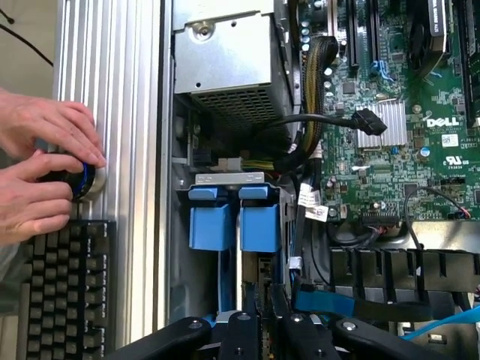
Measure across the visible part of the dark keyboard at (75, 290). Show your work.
Physical size ≈ 12.1 cm
Endpoints: (21, 288), (114, 292)
Size in pixels = √((114 - 21)² + (292 - 288)²) = 93 px
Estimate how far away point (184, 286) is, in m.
0.206
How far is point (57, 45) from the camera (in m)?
0.439
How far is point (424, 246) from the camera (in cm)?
28.8
